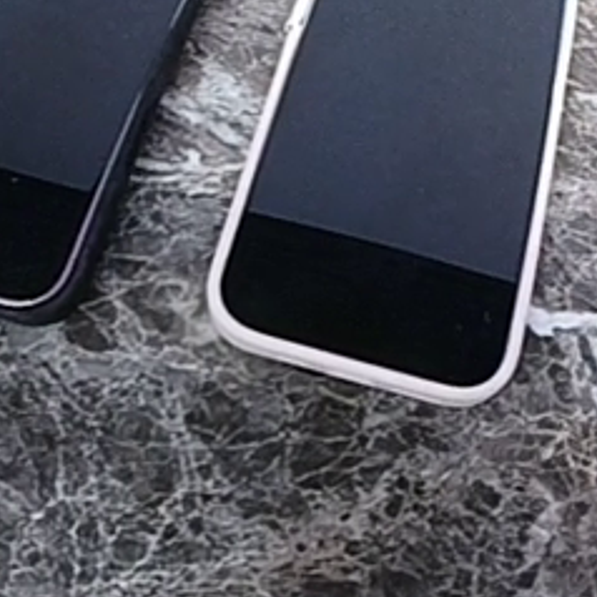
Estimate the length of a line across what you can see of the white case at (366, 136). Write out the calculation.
Actual size: about 7.5 cm
Edges: (264, 110), (550, 185)
Size in pixels = sqrt((550 - 264)^2 + (185 - 110)^2) = 296 px
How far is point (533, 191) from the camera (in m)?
0.206
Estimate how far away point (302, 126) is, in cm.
20.9
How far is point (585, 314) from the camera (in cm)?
21.2
